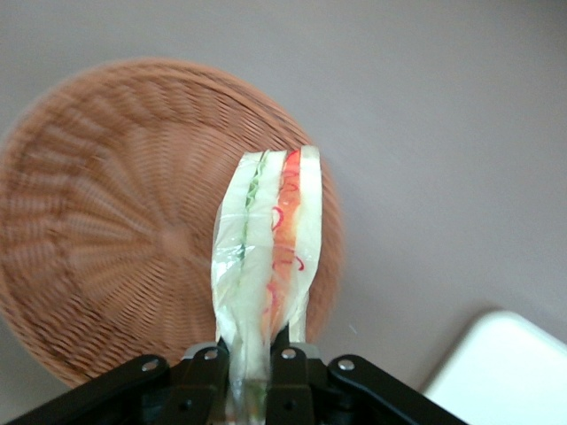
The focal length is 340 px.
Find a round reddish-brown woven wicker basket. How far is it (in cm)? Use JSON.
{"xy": [116, 222], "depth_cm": 32.0}
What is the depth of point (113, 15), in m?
0.307
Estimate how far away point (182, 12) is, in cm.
30.7
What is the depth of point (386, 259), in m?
0.336
